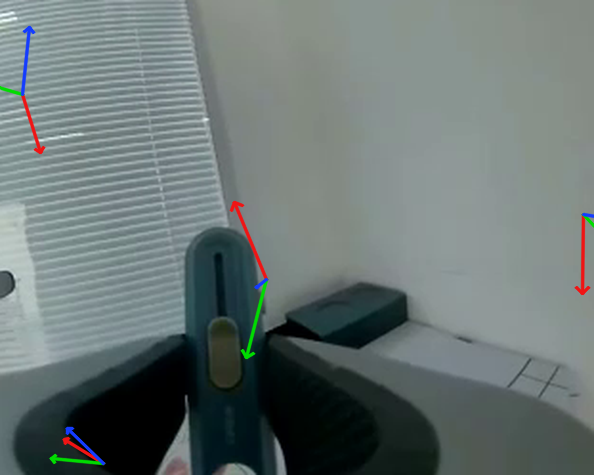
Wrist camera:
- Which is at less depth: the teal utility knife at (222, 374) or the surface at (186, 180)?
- the teal utility knife at (222, 374)
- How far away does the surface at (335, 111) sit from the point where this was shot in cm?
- 69.3 centimetres
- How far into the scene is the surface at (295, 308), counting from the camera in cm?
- 79.3 centimetres
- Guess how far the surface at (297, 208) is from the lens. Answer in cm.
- 78.1 centimetres
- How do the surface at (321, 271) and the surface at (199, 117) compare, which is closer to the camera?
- the surface at (199, 117)
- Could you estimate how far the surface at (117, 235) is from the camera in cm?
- 60.5 centimetres
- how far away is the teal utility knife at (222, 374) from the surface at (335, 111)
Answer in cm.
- 70.5 centimetres
